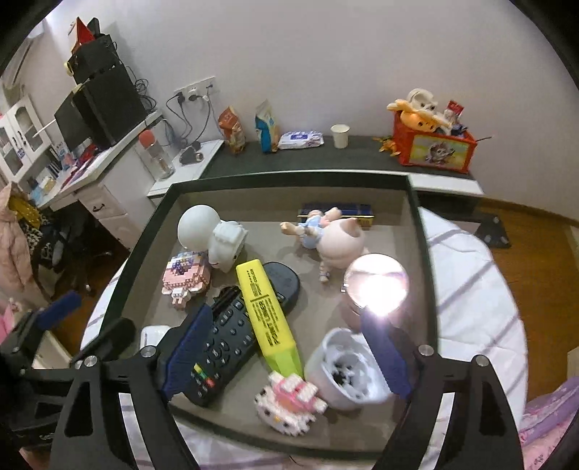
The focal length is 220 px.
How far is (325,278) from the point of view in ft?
0.654

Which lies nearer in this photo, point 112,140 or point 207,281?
point 207,281

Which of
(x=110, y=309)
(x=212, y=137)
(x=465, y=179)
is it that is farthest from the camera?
(x=212, y=137)

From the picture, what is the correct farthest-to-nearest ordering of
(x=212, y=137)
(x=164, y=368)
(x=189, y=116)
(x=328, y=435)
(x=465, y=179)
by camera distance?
1. (x=212, y=137)
2. (x=189, y=116)
3. (x=465, y=179)
4. (x=328, y=435)
5. (x=164, y=368)

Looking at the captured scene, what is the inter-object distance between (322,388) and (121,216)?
1.070 m

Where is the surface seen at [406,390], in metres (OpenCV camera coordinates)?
(0.044, 0.052, 0.060)

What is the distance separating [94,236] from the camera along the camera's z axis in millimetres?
1300

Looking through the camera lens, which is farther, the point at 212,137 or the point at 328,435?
the point at 212,137

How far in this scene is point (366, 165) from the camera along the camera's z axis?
0.773 metres

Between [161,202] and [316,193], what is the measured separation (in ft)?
0.609

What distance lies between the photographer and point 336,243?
0.167m

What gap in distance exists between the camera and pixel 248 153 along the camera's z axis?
96.0cm

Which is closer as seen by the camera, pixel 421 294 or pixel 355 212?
pixel 421 294

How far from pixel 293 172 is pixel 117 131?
3.328 ft

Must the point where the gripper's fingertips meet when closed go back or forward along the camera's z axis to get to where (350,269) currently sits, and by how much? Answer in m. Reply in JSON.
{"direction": "forward", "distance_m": 0.020}

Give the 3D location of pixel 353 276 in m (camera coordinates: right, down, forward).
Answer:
(0.046, 0.019, 0.145)

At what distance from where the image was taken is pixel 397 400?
131 millimetres

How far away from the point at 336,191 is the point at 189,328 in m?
0.193

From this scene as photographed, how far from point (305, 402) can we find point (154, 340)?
0.499 feet

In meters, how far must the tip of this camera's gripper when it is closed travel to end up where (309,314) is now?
0.067

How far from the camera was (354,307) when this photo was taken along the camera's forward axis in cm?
14.0

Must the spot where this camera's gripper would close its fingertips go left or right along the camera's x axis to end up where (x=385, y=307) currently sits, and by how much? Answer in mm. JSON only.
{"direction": "right", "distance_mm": 63}

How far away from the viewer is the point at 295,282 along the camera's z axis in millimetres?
188

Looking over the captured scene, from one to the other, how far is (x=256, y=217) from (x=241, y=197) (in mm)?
30

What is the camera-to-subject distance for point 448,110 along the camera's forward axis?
633mm

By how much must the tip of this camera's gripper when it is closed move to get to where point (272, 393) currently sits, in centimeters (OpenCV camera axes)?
(-1.0, 6.4, 0.2)

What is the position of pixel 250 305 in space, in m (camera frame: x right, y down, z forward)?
(-0.026, 0.043, 0.165)
